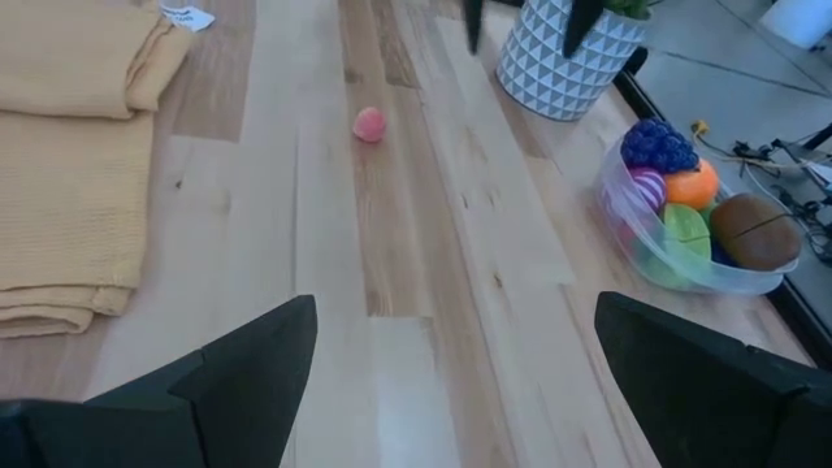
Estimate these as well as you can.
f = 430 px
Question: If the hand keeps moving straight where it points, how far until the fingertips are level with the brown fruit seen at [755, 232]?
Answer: 22.3 centimeters in the pointing direction.

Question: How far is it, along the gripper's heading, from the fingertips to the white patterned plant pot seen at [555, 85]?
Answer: Roughly 39.0 centimeters ahead of the tips.

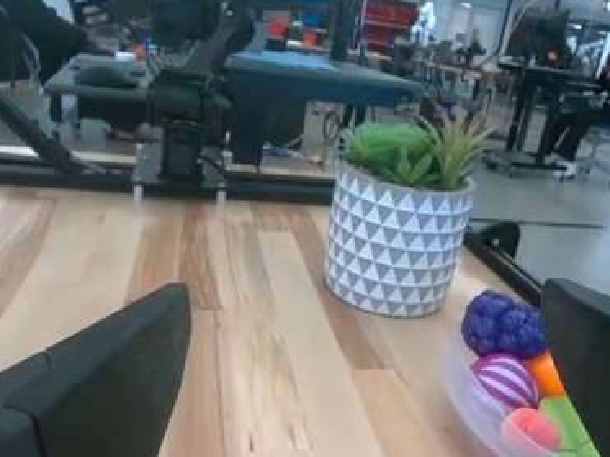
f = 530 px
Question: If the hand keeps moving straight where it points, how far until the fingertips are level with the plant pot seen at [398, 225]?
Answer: 32.9 centimeters in the pointing direction.

